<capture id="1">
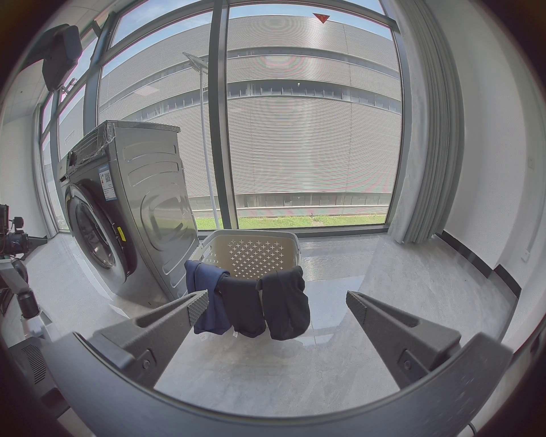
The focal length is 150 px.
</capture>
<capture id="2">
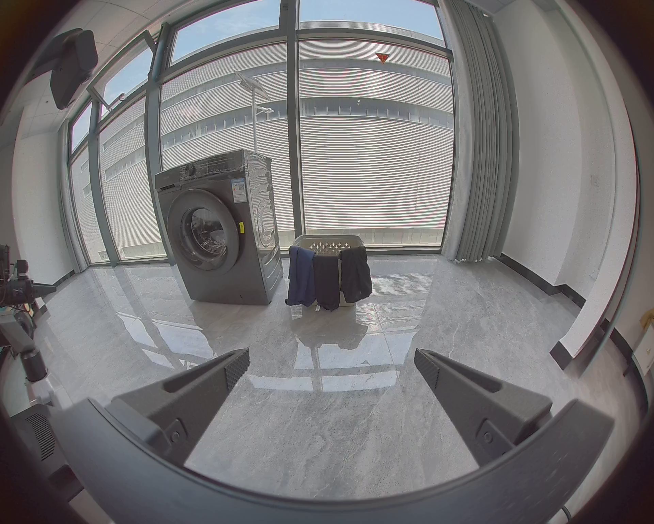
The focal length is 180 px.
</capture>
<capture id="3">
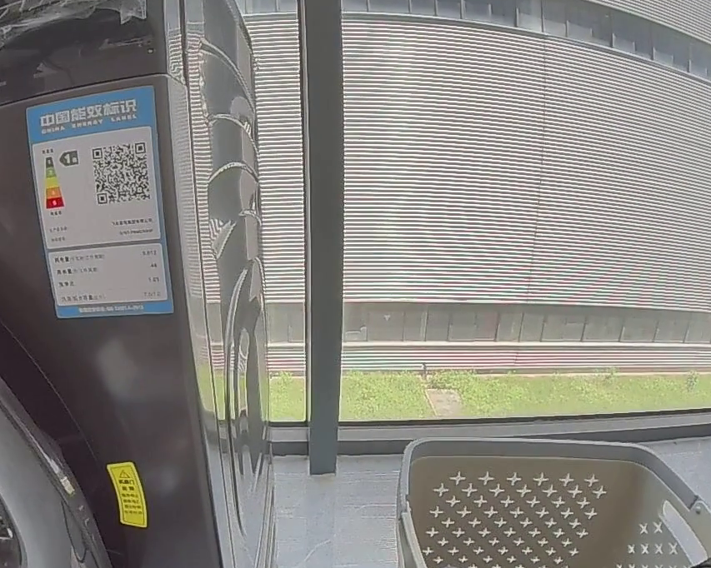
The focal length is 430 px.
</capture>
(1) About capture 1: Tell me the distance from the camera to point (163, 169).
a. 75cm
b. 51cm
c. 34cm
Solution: b
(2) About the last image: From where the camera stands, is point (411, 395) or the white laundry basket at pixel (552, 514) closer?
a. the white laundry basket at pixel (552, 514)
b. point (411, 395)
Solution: a
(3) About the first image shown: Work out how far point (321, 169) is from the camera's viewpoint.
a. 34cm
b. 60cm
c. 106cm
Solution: c
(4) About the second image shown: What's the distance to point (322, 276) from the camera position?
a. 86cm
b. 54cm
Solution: a
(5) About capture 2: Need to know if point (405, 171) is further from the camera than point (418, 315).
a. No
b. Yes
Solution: b
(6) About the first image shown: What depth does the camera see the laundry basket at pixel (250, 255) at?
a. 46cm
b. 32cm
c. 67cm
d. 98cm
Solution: c
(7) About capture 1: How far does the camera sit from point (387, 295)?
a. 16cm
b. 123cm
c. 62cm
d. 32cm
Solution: c
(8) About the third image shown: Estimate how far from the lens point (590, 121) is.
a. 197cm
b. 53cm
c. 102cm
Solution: c
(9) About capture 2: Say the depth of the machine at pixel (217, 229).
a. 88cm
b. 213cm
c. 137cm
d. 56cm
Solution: a
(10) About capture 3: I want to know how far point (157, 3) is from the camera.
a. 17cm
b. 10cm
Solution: a
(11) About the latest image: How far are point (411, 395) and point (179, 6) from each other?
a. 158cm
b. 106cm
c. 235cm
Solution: b
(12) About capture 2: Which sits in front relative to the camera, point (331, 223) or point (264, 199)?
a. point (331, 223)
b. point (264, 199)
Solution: b
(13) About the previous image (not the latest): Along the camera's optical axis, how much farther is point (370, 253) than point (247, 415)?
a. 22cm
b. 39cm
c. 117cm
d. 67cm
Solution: c
